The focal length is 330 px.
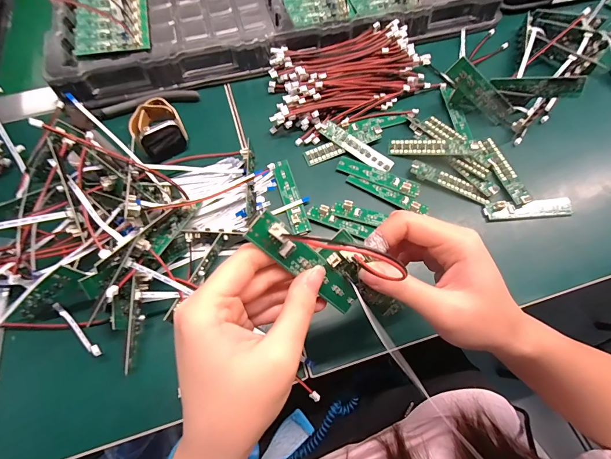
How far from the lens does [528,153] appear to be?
0.342m

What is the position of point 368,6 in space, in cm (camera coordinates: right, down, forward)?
(8.0, -28.5, 41.6)

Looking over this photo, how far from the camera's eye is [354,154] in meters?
0.338

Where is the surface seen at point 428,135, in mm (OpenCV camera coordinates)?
(129, -99, 343)

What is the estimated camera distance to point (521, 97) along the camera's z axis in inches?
13.60

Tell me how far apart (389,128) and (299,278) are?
0.800 feet

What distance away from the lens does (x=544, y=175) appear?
13.18 inches

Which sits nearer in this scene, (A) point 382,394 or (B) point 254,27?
(A) point 382,394

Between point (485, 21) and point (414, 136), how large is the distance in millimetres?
205

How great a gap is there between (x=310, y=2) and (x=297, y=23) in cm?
4.3

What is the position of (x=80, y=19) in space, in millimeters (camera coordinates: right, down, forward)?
(-281, -262, 407)

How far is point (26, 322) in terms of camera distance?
0.903 ft

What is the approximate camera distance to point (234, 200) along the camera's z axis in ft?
1.063

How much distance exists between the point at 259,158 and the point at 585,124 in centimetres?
35.5

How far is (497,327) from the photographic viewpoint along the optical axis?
18.3 cm

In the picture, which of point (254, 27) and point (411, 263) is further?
point (254, 27)

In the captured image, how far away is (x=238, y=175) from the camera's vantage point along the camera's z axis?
33.4 centimetres

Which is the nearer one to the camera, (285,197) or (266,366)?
(266,366)

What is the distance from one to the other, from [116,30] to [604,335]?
4.102 ft

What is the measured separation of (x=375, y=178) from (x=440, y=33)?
0.751 ft

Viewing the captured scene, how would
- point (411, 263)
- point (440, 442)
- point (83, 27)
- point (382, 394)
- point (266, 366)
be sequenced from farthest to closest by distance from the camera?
point (83, 27) > point (382, 394) > point (440, 442) > point (411, 263) > point (266, 366)

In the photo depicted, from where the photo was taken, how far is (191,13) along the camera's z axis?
1.404ft

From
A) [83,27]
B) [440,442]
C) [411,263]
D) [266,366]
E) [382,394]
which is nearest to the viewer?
[266,366]
